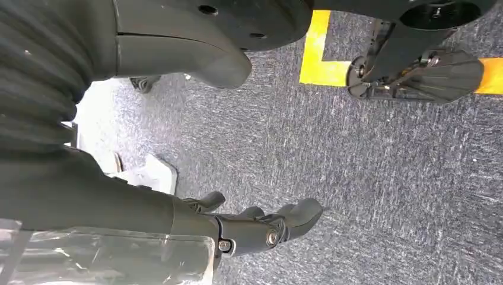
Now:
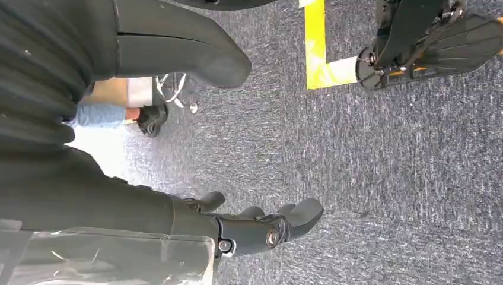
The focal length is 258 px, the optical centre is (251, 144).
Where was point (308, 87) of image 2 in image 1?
[300, 80]
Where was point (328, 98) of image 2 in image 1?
[317, 96]
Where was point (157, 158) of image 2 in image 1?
[145, 115]
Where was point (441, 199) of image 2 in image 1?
[393, 209]
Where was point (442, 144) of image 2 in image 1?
[405, 162]
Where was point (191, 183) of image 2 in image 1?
[175, 147]
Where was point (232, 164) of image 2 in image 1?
[216, 137]
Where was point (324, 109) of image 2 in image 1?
[310, 105]
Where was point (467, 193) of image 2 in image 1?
[415, 209]
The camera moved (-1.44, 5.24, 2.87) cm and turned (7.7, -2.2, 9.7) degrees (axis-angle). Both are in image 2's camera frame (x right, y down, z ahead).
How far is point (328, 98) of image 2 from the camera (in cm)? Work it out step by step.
In image 1: (317, 96)
Lens distortion: small
With the camera's turn undone = (317, 96) rotated by (-7.7, 2.2, -9.7) degrees = (320, 120)
Disparity in y = 120 - 98 = 22 px
Pixels from centre = 120 - 144 = -24 px
Depth = (focal length * move down - pixels from centre * move ahead) / disparity = (258 * 5.24 - (-24) * 2.87) / 22 = (1351.92 - (-68.88)) / 22 = 1420.8 / 22 = 64.6 cm
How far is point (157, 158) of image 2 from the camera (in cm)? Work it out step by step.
In image 1: (145, 115)
Lens distortion: small
With the camera's turn undone = (145, 115) rotated by (-7.7, 2.2, -9.7) degrees = (156, 167)
Disparity in y = 167 - 158 = 9 px, too small to triangulate
Depth by eye ≈ 140.5 cm
